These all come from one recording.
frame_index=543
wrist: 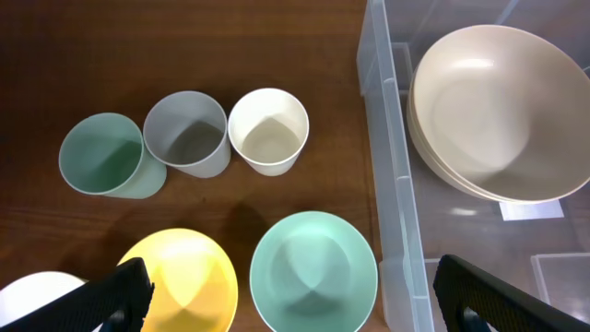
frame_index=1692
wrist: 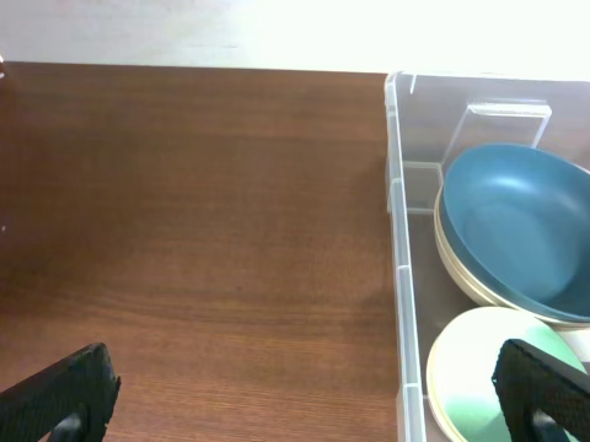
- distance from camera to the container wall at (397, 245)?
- 29.5cm
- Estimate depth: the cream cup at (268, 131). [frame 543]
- 35.9cm
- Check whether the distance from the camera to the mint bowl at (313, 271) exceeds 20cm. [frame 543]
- yes
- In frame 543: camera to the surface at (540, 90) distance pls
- 35.2cm
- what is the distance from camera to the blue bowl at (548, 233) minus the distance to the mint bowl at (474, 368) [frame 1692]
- 7.7cm
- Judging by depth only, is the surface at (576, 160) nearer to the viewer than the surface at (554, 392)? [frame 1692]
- no
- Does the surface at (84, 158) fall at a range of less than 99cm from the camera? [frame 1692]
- yes
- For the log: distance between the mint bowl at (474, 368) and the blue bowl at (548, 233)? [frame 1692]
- 18.0cm
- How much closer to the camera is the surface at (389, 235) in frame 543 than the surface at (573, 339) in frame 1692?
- 8.0cm
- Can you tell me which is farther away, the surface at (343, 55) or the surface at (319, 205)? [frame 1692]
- the surface at (343, 55)
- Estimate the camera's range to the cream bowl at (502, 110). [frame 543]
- 37.3cm
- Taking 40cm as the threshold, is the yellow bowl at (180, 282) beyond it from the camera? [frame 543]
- no
